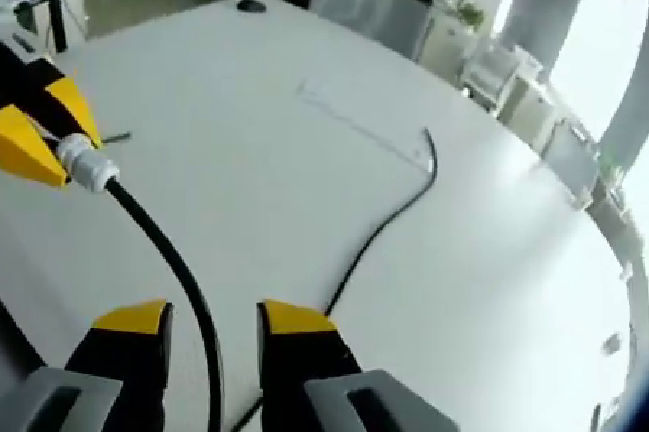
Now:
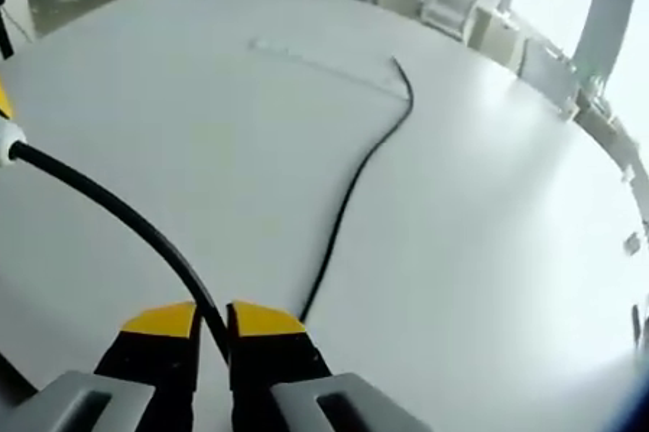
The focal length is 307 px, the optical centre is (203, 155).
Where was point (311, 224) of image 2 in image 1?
[320, 280]
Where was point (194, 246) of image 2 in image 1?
[217, 281]
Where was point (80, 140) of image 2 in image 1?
[126, 159]
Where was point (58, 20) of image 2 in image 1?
[111, 15]
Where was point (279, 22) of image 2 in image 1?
[327, 71]
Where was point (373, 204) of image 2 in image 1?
[377, 270]
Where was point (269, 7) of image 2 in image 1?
[319, 53]
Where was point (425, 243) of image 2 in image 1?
[414, 313]
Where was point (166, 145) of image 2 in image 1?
[207, 181]
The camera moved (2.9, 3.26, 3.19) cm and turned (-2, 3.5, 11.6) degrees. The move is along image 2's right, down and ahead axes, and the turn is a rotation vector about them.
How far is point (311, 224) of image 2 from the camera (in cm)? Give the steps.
In image 1: (320, 280)
Lens distortion: too large to triangulate
Depth ≈ 28.0 cm
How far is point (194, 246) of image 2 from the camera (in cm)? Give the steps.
In image 1: (217, 281)
Lens distortion: too large to triangulate
Depth ≈ 26.6 cm
